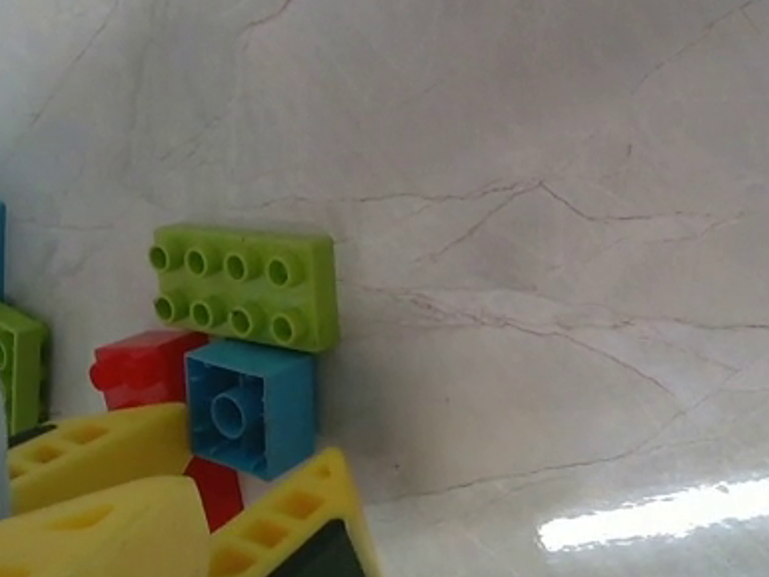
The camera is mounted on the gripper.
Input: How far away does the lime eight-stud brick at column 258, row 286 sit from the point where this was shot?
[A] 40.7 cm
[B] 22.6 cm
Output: B
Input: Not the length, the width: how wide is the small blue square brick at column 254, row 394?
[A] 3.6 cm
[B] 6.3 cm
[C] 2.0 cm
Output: A
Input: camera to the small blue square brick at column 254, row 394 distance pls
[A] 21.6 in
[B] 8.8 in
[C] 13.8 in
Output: B
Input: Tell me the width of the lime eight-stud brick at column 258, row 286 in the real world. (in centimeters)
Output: 3.1 cm.
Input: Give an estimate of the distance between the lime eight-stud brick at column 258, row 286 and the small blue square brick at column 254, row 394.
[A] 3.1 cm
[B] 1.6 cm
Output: A
